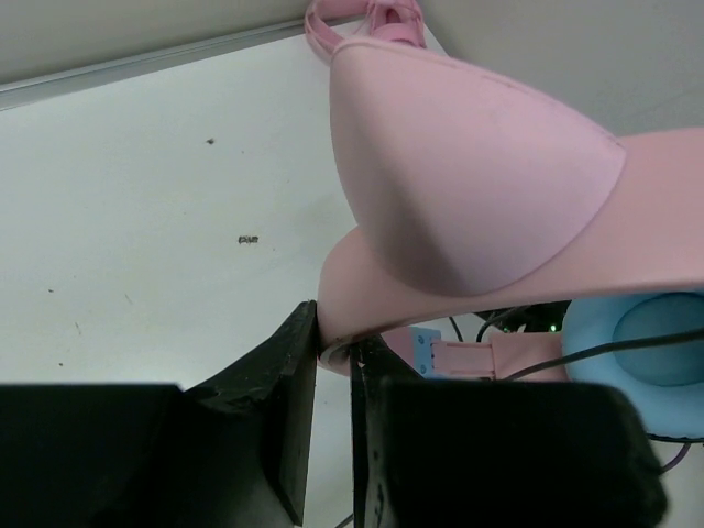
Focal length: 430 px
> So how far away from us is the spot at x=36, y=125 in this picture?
around 58.3 centimeters
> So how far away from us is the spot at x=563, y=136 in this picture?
around 8.0 centimeters
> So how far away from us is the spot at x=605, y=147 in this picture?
around 8.0 centimeters
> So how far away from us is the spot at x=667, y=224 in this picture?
around 7.6 centimeters
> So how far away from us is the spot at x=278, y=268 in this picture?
around 61.9 centimeters
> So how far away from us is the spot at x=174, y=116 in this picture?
around 64.9 centimeters
